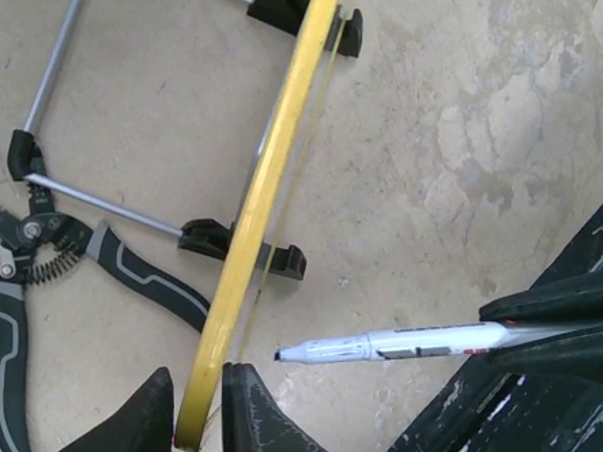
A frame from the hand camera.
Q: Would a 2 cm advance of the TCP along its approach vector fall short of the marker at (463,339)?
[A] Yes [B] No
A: [A] Yes
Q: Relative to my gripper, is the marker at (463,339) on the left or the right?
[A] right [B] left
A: [A] right
